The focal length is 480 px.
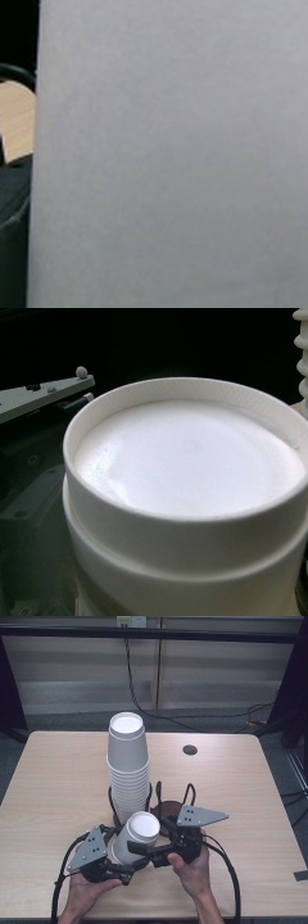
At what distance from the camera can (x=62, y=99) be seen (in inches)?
2.45

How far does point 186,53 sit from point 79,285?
3.1cm

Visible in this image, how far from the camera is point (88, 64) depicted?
0.06m

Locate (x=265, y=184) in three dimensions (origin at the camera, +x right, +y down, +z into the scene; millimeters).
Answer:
(12, 3, 51)

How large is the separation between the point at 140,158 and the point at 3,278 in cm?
2.8

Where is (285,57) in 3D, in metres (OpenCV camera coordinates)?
(0.014, -0.010, 0.050)

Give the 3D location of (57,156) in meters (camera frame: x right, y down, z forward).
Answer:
(-0.012, 0.000, 0.063)

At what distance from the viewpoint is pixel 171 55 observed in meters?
0.05

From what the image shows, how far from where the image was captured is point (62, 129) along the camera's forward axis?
6.2cm

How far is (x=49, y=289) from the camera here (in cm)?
6.4

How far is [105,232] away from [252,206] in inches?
0.70

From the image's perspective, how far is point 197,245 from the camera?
5.3cm

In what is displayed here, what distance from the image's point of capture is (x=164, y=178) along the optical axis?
0.05 metres

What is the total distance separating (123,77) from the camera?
0.183 ft

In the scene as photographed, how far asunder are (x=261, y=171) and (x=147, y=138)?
13 mm

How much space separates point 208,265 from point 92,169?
0.71 inches

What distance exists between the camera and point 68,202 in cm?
6.1
